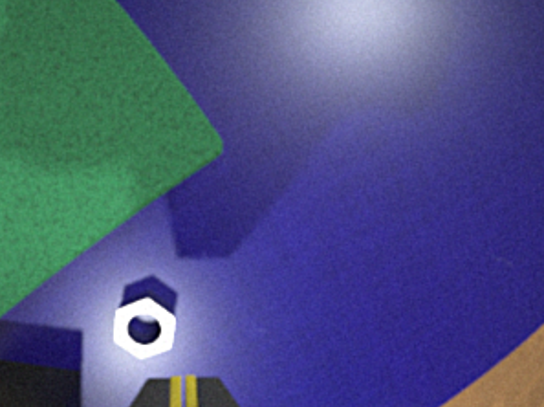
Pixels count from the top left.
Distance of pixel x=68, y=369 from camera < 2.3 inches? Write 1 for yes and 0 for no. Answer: 0
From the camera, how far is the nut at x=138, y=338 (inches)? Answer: 4.9 inches
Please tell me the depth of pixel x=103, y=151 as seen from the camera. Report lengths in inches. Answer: 3.5 inches
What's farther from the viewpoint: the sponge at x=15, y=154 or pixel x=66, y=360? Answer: Pixel x=66, y=360
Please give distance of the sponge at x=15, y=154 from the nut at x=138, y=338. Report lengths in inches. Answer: 3.0 inches
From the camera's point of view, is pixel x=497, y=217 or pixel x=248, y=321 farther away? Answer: Pixel x=497, y=217
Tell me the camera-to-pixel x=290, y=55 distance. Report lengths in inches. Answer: 5.1 inches
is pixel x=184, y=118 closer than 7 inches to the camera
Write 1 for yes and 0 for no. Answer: 1
